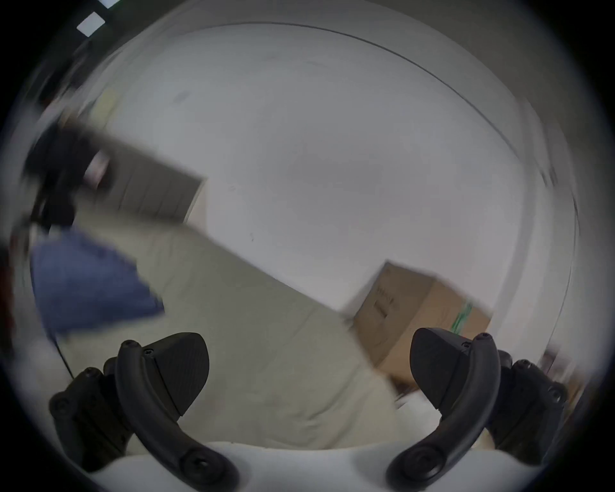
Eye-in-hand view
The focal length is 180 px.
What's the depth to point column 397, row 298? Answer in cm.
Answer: 82.1 centimetres
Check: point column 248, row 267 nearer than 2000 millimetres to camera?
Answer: yes
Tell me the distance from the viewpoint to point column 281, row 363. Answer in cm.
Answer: 47.3 centimetres
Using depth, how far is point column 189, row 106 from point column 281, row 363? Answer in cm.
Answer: 232.1 centimetres
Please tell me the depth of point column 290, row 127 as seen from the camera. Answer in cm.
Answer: 123.9 centimetres
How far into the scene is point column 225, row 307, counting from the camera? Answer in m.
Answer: 0.600 metres
